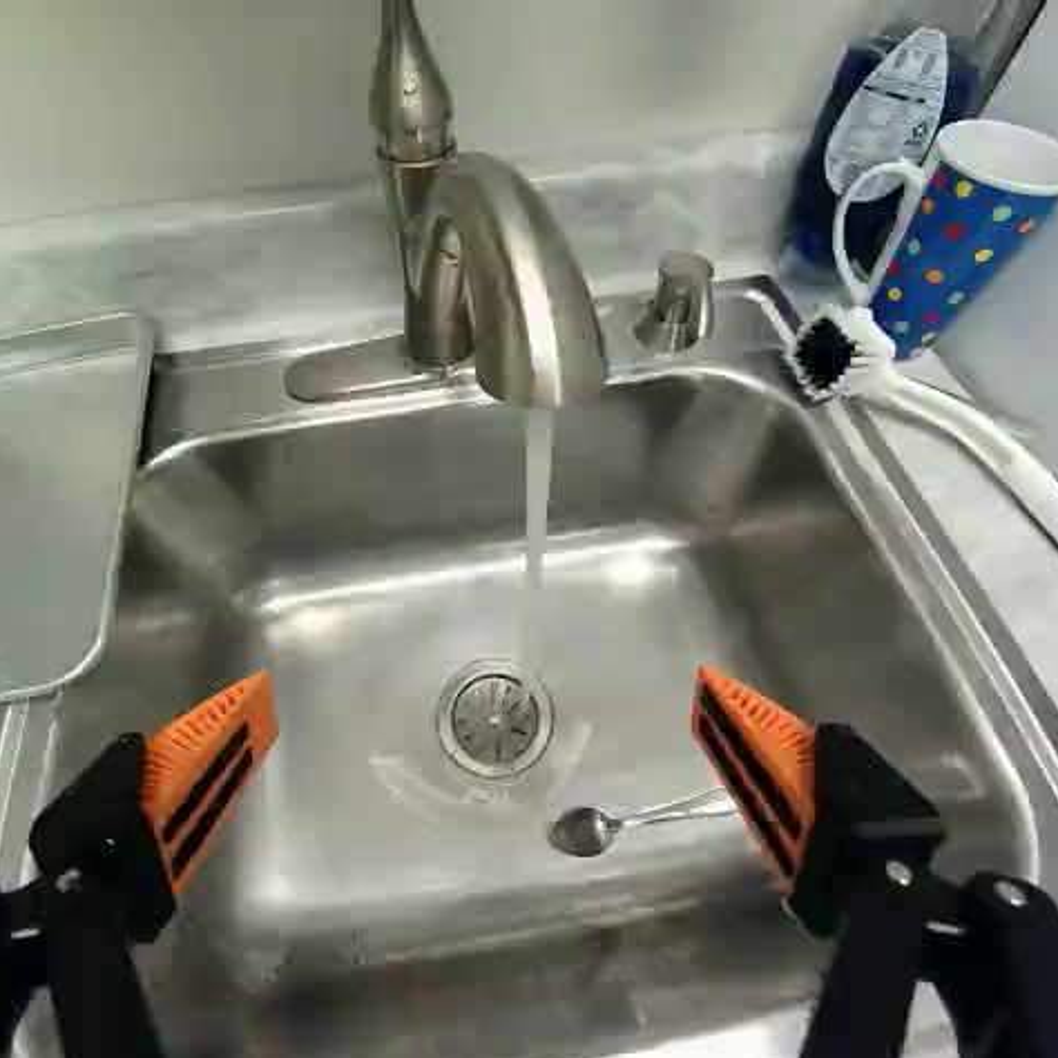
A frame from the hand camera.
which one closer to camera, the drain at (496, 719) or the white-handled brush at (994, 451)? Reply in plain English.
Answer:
Of the two, the drain at (496, 719) and the white-handled brush at (994, 451), the one nearest the camera is the white-handled brush.
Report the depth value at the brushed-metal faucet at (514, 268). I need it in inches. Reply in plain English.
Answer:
The depth of the brushed-metal faucet at (514, 268) is 7.5 inches.
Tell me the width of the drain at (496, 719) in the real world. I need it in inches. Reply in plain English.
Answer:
The real width of the drain at (496, 719) is roughly 4.4 inches.
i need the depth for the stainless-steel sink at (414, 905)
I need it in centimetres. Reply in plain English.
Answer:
From where the picture was taken, the stainless-steel sink at (414, 905) is about 44.5 centimetres away.
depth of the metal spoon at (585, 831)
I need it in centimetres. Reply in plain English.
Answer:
Looking through the camera, the metal spoon at (585, 831) is about 46.7 centimetres away.
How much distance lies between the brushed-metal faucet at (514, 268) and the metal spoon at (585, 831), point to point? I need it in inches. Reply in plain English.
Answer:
Measured in 3D, the distance from the brushed-metal faucet at (514, 268) to the metal spoon at (585, 831) is 17.7 inches.
